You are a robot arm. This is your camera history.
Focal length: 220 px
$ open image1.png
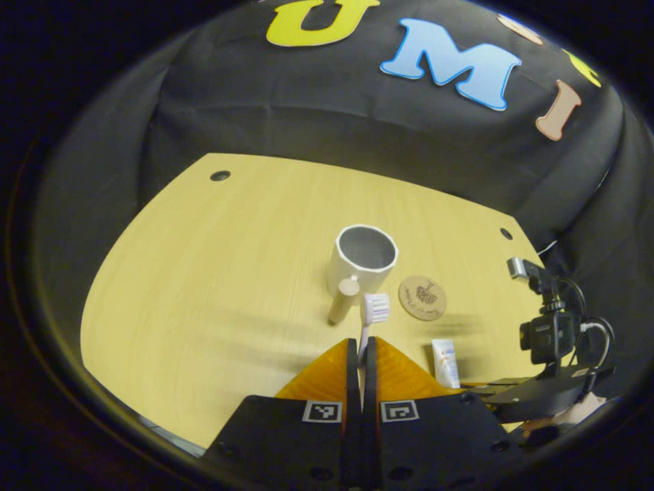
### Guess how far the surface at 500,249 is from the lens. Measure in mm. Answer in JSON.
{"estimate_mm": 485}

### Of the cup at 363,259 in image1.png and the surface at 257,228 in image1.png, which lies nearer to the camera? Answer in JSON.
{"estimate": "cup at 363,259 in image1.png"}

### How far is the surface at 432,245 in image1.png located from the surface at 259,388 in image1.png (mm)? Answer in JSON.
{"estimate_mm": 461}

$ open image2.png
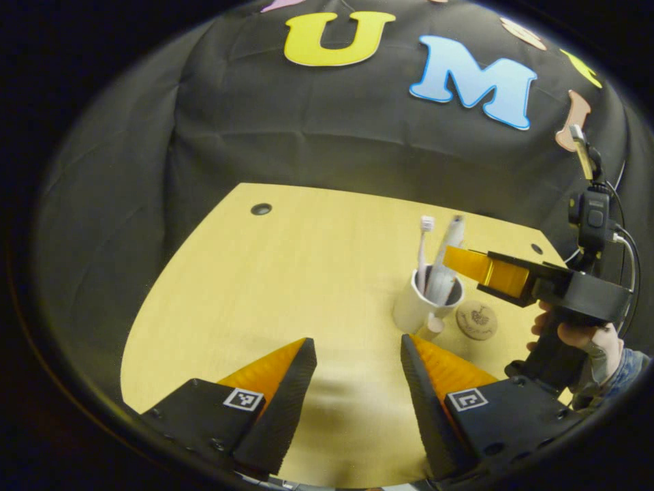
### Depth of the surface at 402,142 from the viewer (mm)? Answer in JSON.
{"estimate_mm": 543}

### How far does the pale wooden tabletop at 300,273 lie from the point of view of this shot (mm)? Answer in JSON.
{"estimate_mm": 422}

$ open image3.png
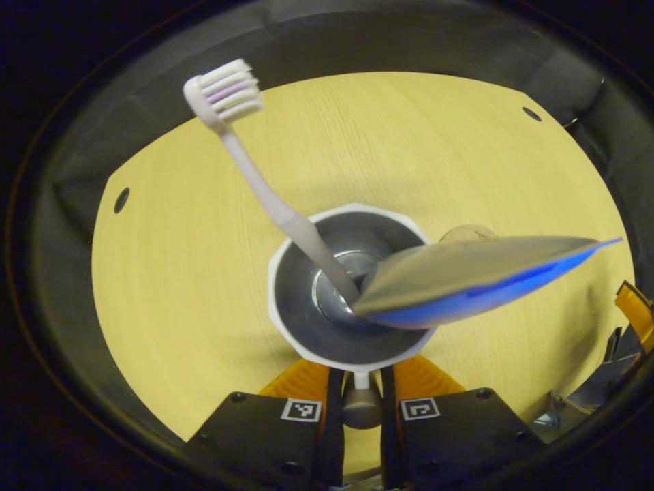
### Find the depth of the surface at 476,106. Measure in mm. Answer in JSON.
{"estimate_mm": 223}

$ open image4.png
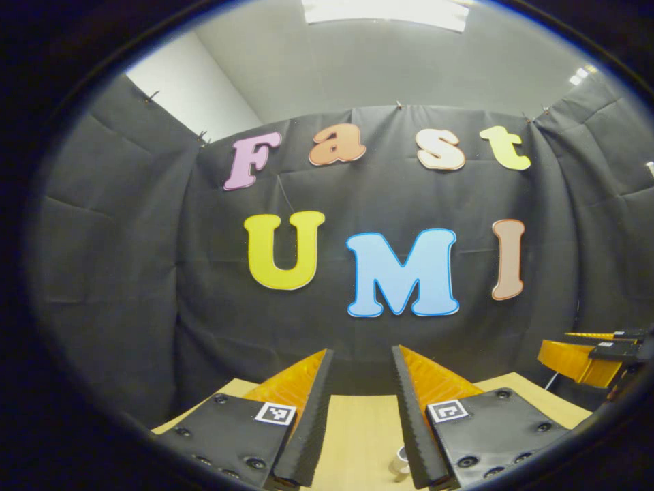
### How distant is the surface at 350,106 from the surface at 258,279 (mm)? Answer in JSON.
{"estimate_mm": 1719}

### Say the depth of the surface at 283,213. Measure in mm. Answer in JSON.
{"estimate_mm": 841}

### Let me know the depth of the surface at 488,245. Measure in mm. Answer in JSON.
{"estimate_mm": 606}

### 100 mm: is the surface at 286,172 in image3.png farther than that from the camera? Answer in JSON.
{"estimate": true}

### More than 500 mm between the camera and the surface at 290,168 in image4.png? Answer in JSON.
{"estimate": true}

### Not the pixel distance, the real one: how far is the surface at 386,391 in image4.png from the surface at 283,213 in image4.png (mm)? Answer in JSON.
{"estimate_mm": 877}

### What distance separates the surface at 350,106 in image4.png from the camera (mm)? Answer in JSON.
{"estimate_mm": 1510}

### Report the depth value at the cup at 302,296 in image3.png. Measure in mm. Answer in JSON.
{"estimate_mm": 127}

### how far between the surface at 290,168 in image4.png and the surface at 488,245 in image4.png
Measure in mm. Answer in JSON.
{"estimate_mm": 849}

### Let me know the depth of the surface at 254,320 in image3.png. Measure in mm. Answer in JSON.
{"estimate_mm": 188}

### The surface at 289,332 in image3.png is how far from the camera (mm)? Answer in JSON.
{"estimate_mm": 90}

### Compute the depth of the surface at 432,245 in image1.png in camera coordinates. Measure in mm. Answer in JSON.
{"estimate_mm": 454}

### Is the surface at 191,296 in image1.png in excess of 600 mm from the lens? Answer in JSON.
{"estimate": false}

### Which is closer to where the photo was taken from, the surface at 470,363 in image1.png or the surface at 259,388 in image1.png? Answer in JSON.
{"estimate": "surface at 259,388 in image1.png"}

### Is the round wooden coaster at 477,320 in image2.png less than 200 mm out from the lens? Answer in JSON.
{"estimate": false}

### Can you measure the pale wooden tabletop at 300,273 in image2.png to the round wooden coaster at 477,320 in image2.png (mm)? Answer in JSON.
{"estimate_mm": 366}

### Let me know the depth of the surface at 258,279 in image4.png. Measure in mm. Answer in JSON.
{"estimate_mm": 796}

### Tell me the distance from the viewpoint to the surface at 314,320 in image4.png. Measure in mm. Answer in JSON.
{"estimate_mm": 732}

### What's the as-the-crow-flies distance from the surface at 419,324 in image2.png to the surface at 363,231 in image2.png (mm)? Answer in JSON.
{"estimate_mm": 302}

